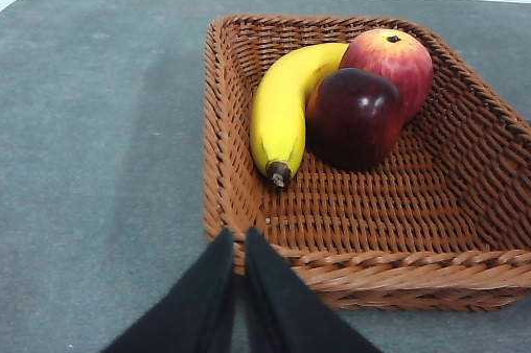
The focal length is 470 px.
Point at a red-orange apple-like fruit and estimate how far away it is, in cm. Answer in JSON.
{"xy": [353, 106], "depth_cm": 29.8}
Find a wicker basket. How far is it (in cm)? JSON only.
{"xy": [454, 226], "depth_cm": 28.6}
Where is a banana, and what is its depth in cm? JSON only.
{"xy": [284, 90], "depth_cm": 33.2}
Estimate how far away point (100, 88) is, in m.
0.43
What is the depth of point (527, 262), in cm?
19.7
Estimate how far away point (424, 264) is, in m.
0.20
